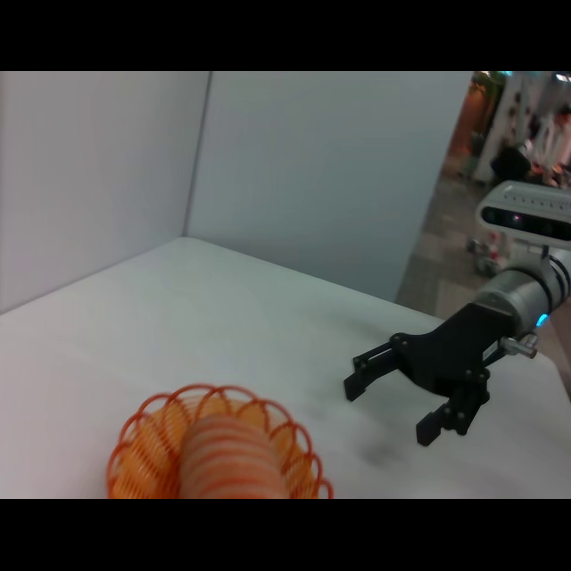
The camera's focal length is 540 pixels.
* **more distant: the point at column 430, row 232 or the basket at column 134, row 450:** the point at column 430, row 232
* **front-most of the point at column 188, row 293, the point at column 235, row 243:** the point at column 188, row 293
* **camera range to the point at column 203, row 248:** 0.837 m
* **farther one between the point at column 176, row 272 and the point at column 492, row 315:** the point at column 176, row 272
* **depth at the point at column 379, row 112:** 0.767 m
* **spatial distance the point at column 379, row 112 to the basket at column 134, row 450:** 0.596 m
